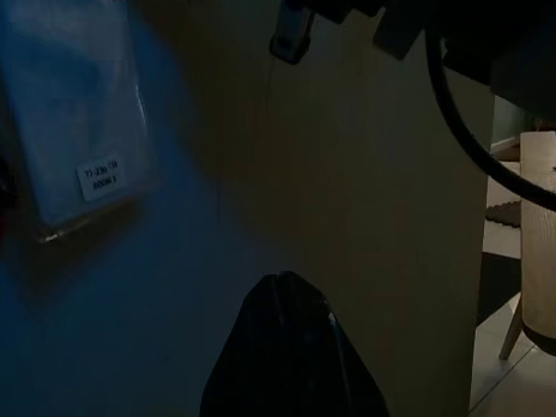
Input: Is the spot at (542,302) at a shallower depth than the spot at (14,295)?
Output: No
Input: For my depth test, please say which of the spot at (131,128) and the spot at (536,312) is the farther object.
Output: The spot at (536,312)
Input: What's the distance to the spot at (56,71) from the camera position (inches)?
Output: 5.9 inches
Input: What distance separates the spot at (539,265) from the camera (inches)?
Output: 20.1 inches
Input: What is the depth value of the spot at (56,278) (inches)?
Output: 6.4 inches
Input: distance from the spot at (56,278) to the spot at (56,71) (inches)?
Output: 2.8 inches
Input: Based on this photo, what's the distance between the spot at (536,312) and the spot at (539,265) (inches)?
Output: 3.3 inches
